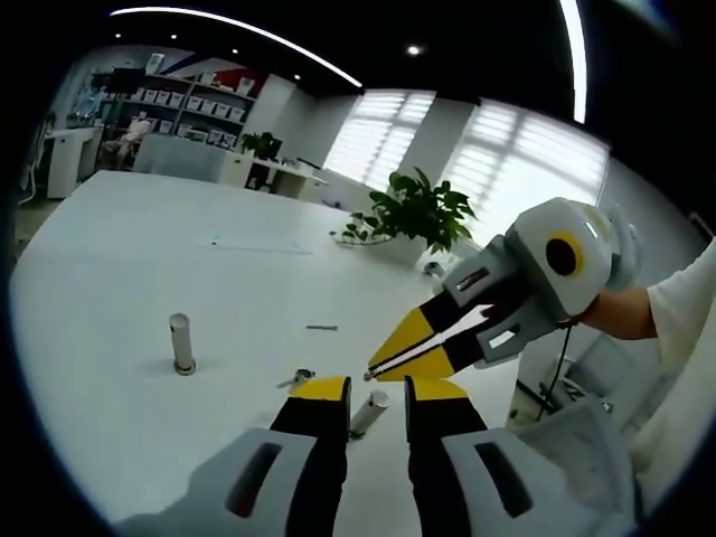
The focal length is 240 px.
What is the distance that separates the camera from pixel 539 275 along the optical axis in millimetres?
125

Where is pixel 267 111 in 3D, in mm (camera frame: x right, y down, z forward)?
(-2332, -3546, 3917)

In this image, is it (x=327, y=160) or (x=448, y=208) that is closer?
(x=448, y=208)

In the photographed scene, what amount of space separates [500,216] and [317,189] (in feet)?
8.06

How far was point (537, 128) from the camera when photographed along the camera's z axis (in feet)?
6.08

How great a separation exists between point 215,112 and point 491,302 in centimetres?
542.6

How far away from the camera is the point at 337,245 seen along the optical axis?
742 millimetres

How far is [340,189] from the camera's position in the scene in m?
3.73

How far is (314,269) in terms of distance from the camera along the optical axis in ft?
1.71

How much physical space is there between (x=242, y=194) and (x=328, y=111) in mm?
4680

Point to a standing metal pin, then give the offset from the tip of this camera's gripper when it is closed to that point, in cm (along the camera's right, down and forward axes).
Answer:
(180,341), offset (-17.5, 0.2, 3.6)

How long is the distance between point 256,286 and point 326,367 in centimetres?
18.3

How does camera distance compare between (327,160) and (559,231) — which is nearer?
(559,231)

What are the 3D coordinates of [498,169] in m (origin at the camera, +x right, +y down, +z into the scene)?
(1.374, -1.152, 2.196)

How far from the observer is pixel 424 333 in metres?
0.14

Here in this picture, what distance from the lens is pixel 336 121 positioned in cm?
401.0

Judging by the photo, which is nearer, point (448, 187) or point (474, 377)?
point (474, 377)

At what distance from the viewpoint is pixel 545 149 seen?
1.83 meters
